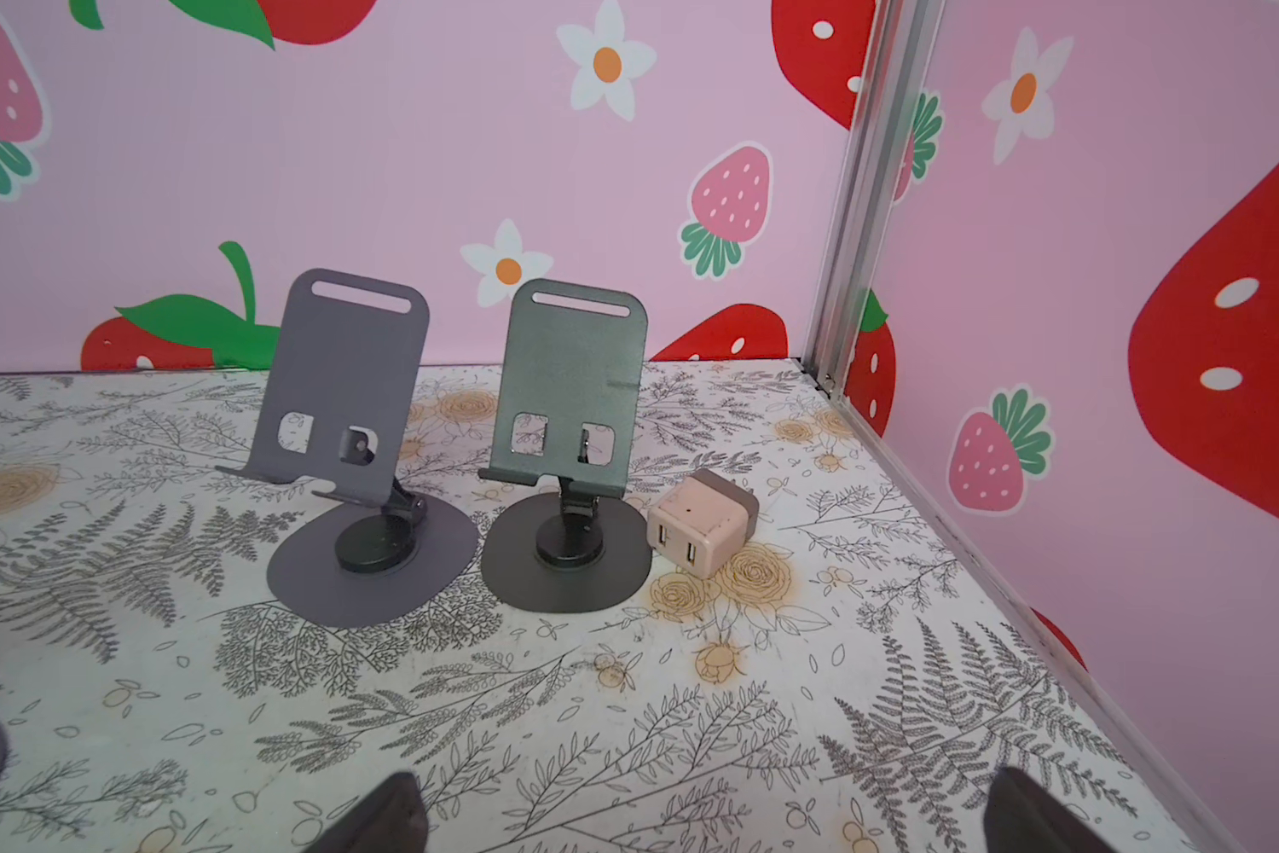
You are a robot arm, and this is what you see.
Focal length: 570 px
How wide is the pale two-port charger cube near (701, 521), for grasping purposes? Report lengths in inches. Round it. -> 2 in
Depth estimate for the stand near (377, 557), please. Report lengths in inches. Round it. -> 10 in
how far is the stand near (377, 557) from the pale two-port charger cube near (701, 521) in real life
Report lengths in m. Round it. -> 0.15 m
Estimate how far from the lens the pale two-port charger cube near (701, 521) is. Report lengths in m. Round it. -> 0.28 m
